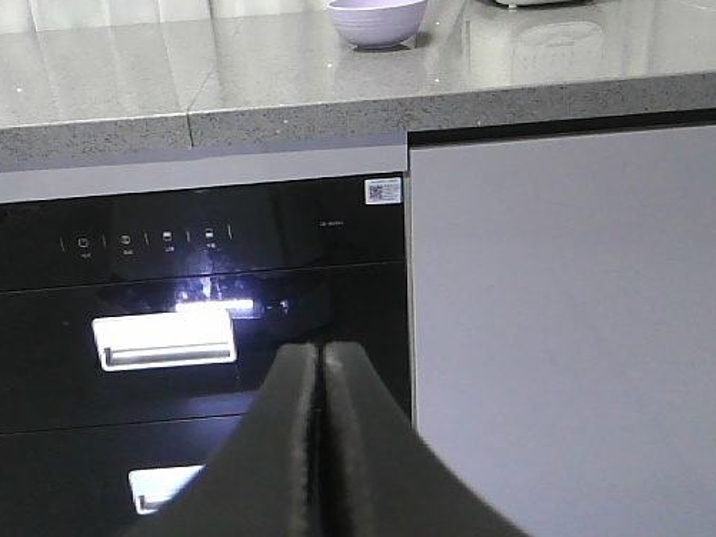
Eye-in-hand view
- Checking: how far is the surface at (606,512) from my camera right now in cm?
= 104.9
- Find the distance between the surface at (232,533) and the camera. (in cm)
= 6.8
- Can you tell how far the surface at (603,319) is from the camera in cm?
= 88.6
